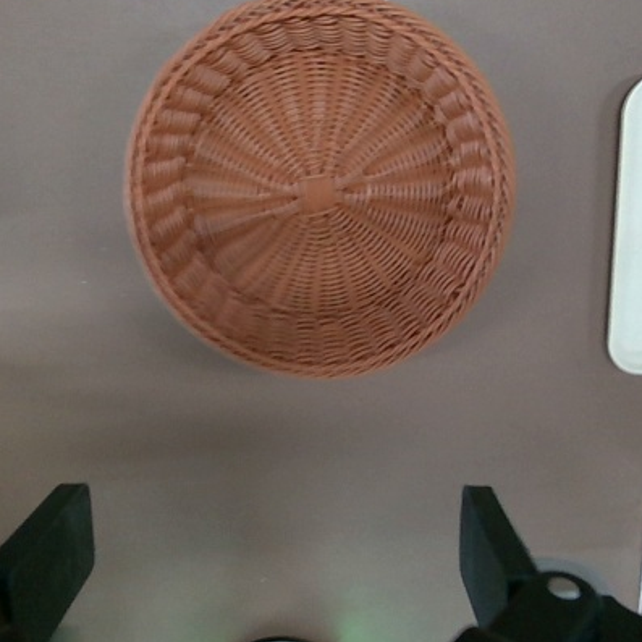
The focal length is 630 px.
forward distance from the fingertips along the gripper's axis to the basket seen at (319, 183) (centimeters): 36.8
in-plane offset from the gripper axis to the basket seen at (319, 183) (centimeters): right by 0.7; up by 8.3
